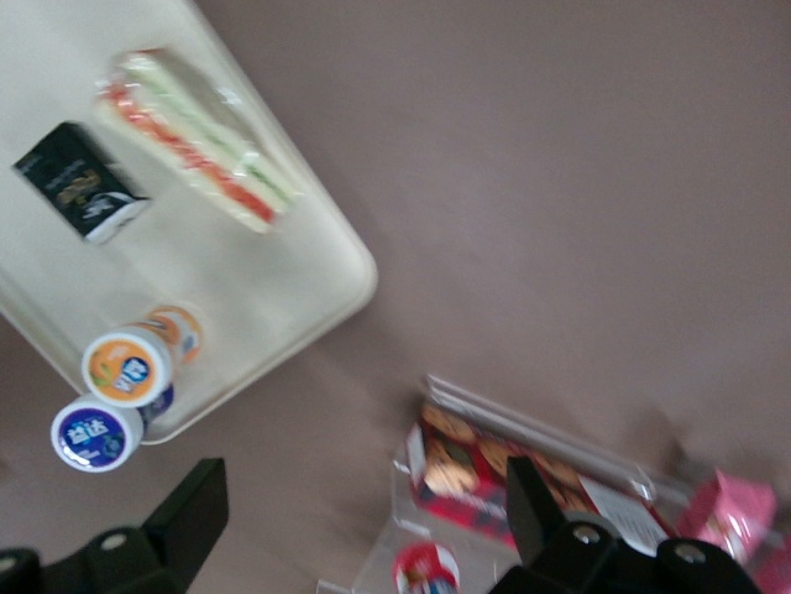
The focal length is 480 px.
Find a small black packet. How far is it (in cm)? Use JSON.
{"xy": [67, 166], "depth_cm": 34.1}
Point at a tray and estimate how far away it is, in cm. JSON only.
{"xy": [265, 293], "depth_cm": 39.7}
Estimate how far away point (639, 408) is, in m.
0.447
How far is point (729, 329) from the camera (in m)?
0.436
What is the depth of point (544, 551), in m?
0.091
